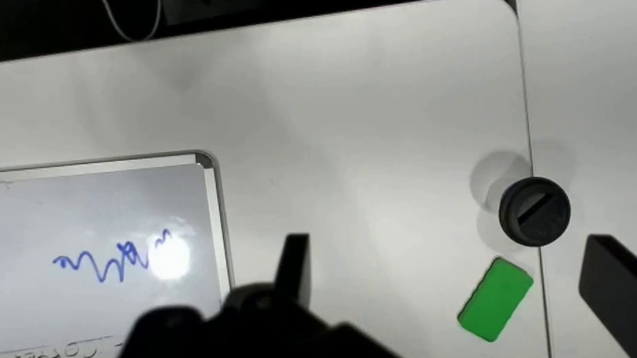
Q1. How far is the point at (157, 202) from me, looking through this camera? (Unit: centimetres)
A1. 62.9 centimetres

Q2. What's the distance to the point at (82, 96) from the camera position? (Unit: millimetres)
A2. 610 millimetres

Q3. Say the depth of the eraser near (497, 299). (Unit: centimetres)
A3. 63.4 centimetres

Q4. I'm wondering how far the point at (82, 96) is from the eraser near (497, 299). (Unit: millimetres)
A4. 564 millimetres

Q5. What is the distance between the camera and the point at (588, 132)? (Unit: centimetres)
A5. 62.4 centimetres

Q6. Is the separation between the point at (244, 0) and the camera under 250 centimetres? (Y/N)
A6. Y

